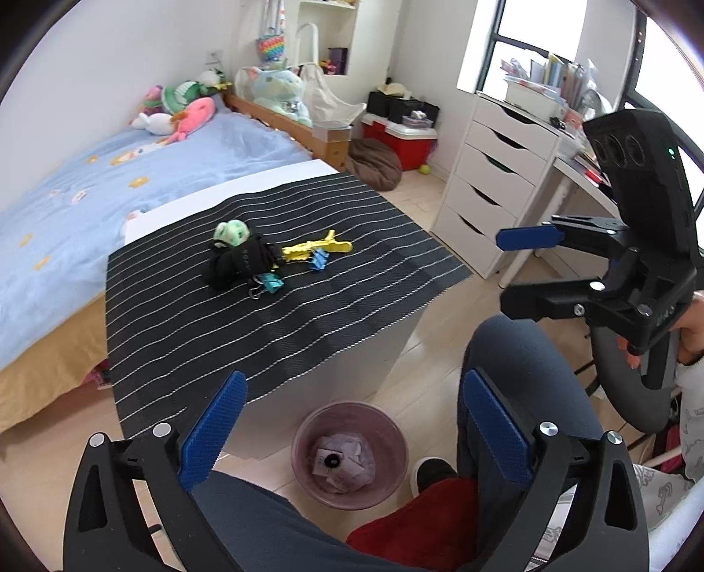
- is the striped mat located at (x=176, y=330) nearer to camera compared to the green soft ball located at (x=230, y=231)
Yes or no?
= yes
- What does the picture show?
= A bedroom seen from a gripper camera, with small items on a black striped mat, a bed with plush toys, a white drawer unit and a person holding another gripper.
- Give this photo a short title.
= Small items on a striped mat
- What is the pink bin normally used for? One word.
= Trash
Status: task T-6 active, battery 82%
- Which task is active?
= T-6
